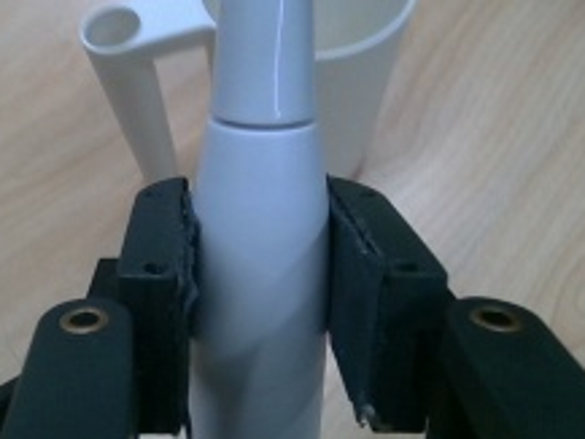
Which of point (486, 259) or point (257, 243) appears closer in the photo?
point (257, 243)

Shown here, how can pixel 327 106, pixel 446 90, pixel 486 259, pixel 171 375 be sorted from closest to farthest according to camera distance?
pixel 171 375 → pixel 327 106 → pixel 486 259 → pixel 446 90

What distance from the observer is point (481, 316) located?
0.248ft

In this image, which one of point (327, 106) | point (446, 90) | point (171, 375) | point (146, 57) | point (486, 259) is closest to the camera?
point (171, 375)

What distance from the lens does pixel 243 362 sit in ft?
0.30

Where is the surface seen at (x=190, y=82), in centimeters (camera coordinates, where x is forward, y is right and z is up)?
(30.2, -5.4, 7.3)

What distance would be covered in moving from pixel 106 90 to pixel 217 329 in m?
0.14

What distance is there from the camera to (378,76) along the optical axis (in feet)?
0.70

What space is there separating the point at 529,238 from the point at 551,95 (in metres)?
0.08

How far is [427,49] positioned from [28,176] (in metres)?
0.21

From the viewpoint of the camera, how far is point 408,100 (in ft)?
0.99

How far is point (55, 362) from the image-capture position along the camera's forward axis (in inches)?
2.33

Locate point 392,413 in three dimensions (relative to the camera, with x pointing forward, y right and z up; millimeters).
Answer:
(81, 13, -25)

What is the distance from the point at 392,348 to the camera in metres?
0.08

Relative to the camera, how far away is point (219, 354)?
9.1 cm

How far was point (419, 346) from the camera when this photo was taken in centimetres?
7.8

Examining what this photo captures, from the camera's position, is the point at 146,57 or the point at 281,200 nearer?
the point at 281,200

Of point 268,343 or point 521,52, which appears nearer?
point 268,343

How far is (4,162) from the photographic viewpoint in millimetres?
274

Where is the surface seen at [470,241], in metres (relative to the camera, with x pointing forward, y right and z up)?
(0.266, 0.074, -0.009)

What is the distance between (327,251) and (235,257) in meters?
0.01

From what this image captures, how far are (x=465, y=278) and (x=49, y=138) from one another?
20.5cm
